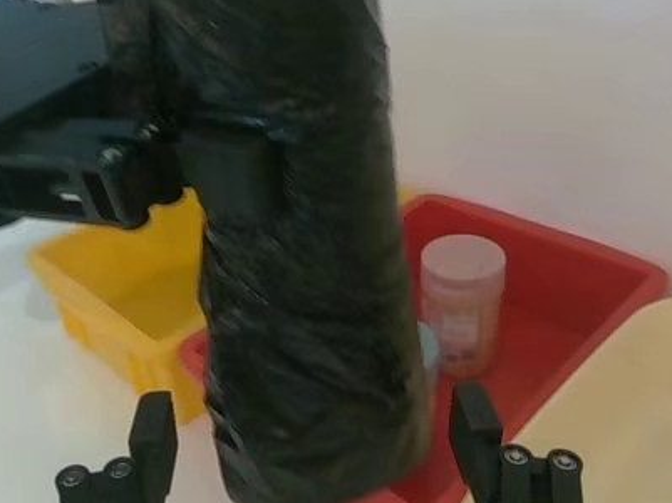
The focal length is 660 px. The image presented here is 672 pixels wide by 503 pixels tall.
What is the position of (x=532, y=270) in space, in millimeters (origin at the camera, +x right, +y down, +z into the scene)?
(133, 13, 460)

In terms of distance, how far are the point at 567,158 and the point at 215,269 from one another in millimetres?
333

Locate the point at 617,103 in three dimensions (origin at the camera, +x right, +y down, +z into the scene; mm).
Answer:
(160, -85, 389)

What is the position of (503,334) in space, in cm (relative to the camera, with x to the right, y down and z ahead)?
(11.4, 5.7, 46.2)

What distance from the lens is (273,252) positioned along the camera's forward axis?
14.1 centimetres

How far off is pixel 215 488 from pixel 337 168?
0.29 meters

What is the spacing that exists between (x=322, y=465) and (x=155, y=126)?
0.303 ft

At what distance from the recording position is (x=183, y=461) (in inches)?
15.15

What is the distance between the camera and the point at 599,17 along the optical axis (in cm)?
37.4

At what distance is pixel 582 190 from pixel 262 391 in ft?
1.08

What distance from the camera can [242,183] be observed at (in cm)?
12.9

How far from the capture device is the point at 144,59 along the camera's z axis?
0.424ft

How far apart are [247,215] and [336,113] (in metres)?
0.03

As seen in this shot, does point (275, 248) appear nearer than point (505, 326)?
Yes

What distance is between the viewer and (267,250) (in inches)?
5.53

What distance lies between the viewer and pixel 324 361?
0.15m

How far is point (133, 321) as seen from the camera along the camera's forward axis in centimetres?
50.1

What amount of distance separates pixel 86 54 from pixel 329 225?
75 millimetres

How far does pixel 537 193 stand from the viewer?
1.487ft

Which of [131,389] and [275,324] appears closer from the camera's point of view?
[275,324]

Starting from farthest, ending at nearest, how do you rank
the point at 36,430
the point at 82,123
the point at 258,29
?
1. the point at 36,430
2. the point at 82,123
3. the point at 258,29

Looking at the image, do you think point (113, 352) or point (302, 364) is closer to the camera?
point (302, 364)

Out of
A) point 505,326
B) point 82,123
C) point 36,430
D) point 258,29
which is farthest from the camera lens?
point 505,326
